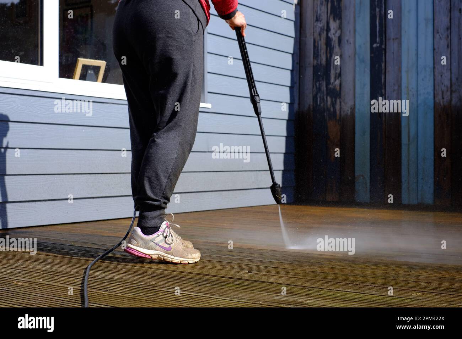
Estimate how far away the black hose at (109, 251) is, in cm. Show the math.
Endpoints: (135, 210), (81, 305)
Real size ~ 31.3 cm
Size in pixels = sqrt((135 - 81)**2 + (305 - 210)**2) = 109 px
Focal length ~ 500 px
Distance = focal length * real size / size in pixels = 500 * 31.3 / 109 = 143.6 cm
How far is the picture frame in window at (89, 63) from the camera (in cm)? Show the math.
Endpoints: (74, 68), (104, 72)
Real size ~ 19.1 cm
Size in pixels = sqrt((104 - 74)**2 + (72 - 68)**2) = 30 px
Distance = focal length * real size / size in pixels = 500 * 19.1 / 30 = 318.3 cm
